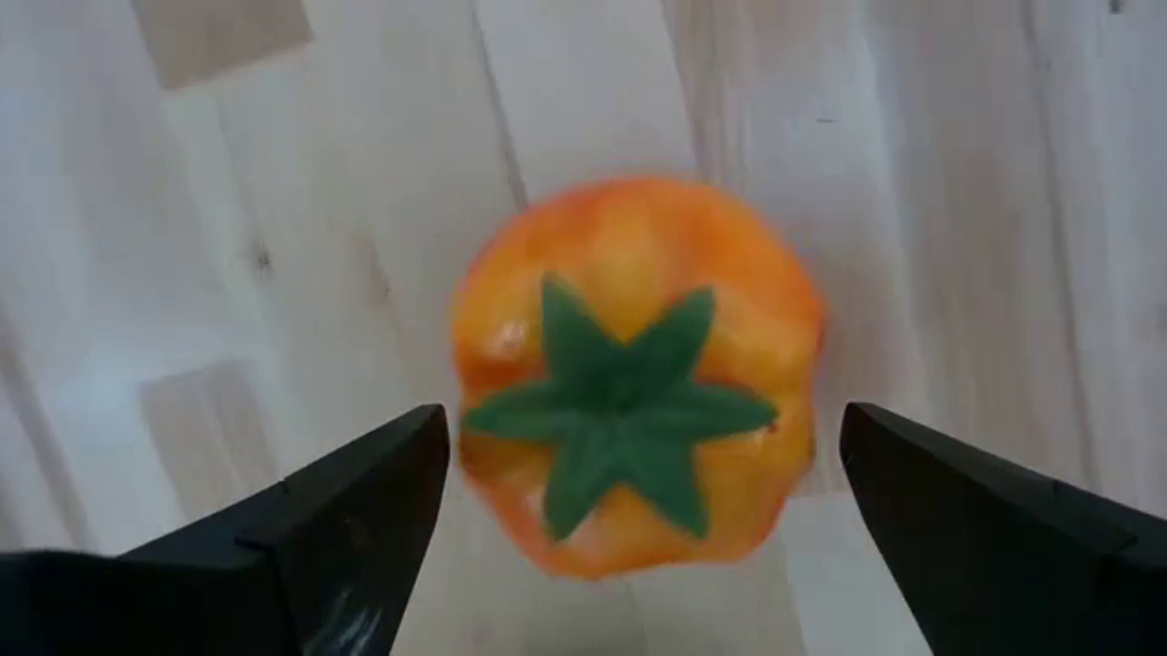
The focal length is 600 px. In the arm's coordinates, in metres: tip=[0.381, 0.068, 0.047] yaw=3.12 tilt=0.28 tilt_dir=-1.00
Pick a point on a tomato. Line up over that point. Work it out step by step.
Tomato: pixel (628, 372)
Where the gripper would land: (648, 432)
Gap right in the image ≈ -0.002 m
Gap up in the image ≈ 0.013 m
Image right, in the arm's axes = (cos(yaw), sin(yaw)) = (cos(3.12), sin(3.12)) = (-1.000, 0.022)
Image up, in the arm's axes = (-sin(yaw), cos(yaw)) = (-0.022, -1.000)
Move = gap right · image right + gap up · image up = -0.002 · (-1.000, 0.022) + 0.013 · (-0.022, -1.000) = (0.002, -0.013) m
Target = tip + move = (0.381, 0.068) + (0.002, -0.013) = (0.383, 0.055) m
Length of the move = √(0.002² + (-0.013)²) = 0.013 m
Lined up before moving (within 0.02 m)? 0.013 < 0.02, so yes
